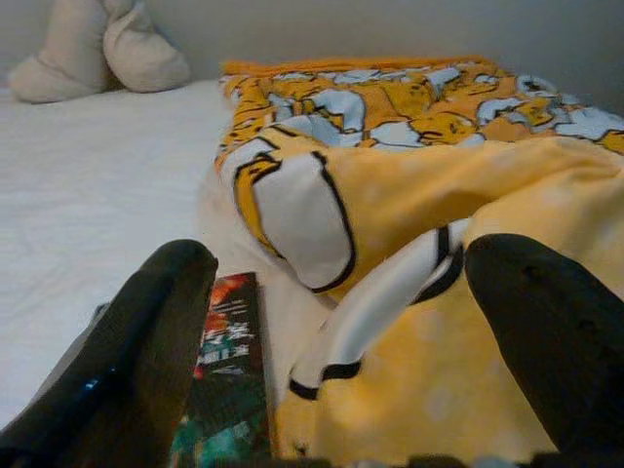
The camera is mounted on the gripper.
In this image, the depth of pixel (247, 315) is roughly 30.3 cm.
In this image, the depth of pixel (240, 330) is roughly 29.1 cm.
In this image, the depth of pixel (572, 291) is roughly 7.1 cm.
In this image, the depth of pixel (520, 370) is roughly 8.5 cm.
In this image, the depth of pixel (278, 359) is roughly 27.7 cm.
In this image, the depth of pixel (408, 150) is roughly 21.6 cm.
